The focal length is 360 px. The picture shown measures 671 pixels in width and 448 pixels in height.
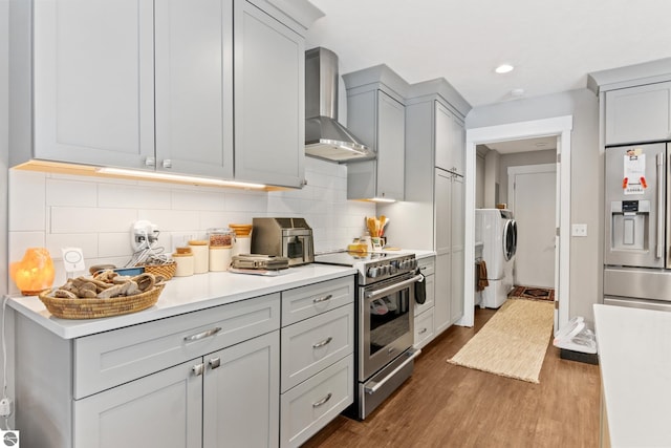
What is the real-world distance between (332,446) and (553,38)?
3009 millimetres

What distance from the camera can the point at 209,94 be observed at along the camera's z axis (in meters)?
1.71

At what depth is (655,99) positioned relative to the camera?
293 centimetres

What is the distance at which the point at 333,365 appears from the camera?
204 centimetres

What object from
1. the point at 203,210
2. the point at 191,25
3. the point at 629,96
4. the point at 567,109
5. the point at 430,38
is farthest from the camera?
the point at 567,109

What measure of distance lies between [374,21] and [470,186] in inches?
94.4

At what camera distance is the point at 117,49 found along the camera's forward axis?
4.53ft

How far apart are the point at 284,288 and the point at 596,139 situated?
344 centimetres

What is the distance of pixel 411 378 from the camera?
279 centimetres

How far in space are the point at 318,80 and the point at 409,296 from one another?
1796mm

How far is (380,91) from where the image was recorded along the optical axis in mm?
3092

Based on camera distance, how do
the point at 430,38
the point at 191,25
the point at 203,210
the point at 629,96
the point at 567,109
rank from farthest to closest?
the point at 567,109
the point at 629,96
the point at 430,38
the point at 203,210
the point at 191,25

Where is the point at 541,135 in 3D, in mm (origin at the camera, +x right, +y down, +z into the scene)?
(2137, -914, 3713)

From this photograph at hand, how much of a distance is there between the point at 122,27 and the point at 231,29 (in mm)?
560

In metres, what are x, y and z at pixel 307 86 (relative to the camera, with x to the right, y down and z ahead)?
(-0.21, -1.06, 2.77)

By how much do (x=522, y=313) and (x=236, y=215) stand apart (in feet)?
13.4

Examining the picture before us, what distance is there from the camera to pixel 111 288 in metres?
1.12

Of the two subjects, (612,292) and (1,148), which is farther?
(612,292)

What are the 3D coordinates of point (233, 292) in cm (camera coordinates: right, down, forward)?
(-41, 28, 145)

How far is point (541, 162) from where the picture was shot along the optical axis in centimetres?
618

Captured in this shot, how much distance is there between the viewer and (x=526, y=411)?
91.5 inches

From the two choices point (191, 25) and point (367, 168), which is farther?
point (367, 168)

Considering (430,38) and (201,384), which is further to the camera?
(430,38)
